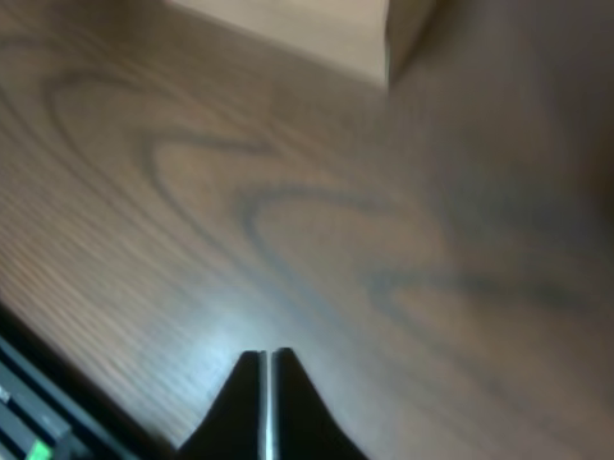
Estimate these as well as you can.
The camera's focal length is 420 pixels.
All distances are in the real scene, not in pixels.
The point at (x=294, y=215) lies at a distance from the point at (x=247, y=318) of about 7.3cm.
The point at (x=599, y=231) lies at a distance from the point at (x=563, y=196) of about 2.6cm.
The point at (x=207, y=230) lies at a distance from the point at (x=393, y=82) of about 15.7cm.
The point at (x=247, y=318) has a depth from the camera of 26.3cm.
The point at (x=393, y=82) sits 27.5cm from the camera.
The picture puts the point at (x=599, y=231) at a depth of 24.0cm.
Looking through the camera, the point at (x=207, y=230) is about 27.8cm away.
